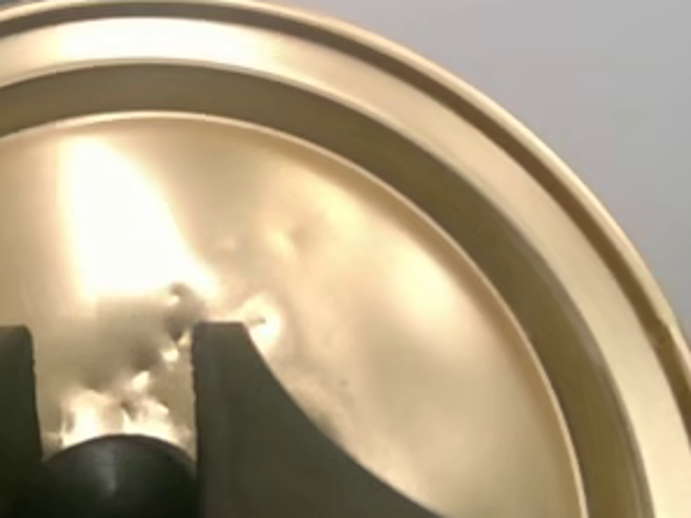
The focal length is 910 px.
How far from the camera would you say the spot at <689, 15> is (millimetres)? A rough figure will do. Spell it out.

five hundred thirteen millimetres

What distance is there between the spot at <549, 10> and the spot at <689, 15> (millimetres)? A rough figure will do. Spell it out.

eighty-one millimetres

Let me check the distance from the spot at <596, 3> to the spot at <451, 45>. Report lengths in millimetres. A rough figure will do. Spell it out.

eighty-four millimetres

